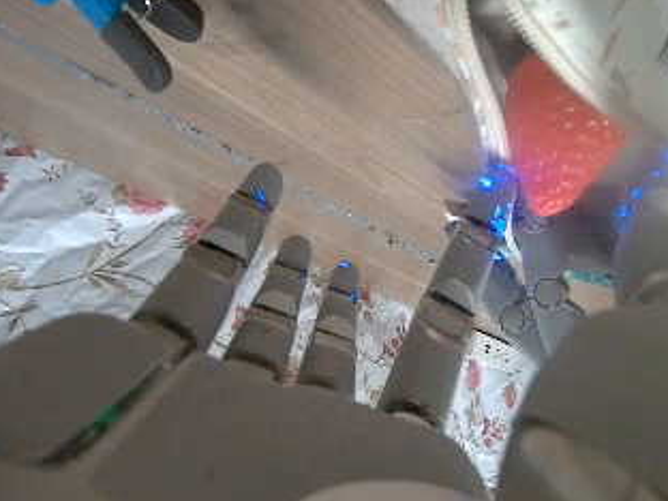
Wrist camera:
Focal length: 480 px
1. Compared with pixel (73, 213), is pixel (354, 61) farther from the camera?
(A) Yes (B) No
(B)
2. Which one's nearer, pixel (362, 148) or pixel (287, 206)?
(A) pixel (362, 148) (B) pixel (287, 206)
(A)
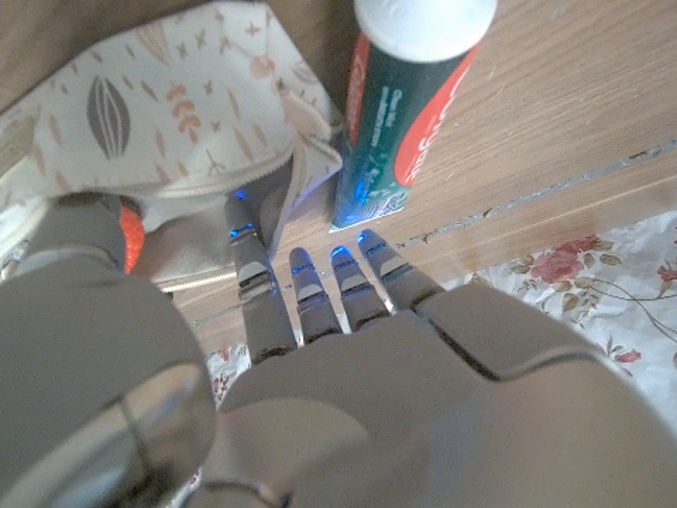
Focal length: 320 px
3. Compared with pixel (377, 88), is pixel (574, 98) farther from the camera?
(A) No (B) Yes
(B)
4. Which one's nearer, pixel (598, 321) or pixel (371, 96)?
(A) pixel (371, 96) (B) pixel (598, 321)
(A)
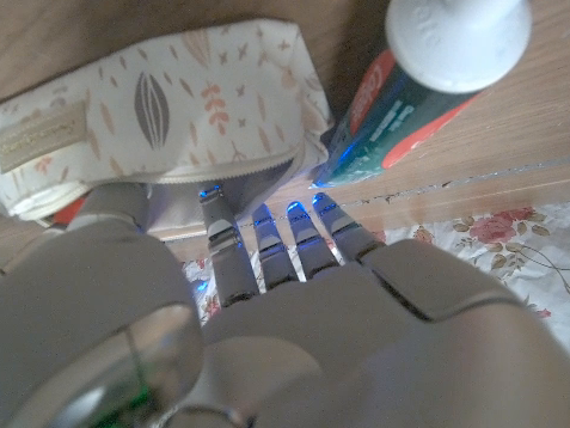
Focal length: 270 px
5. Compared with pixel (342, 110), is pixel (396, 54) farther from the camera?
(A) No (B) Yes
(A)
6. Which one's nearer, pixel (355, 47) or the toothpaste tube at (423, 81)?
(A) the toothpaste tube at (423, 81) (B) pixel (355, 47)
(A)
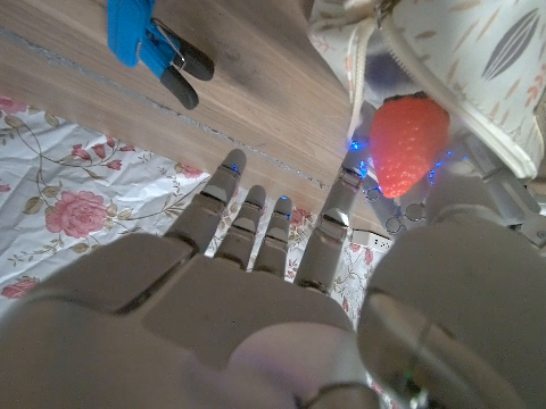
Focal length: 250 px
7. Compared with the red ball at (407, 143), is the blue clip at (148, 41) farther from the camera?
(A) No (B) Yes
(B)
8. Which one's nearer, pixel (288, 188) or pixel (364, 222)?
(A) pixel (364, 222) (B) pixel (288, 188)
(B)
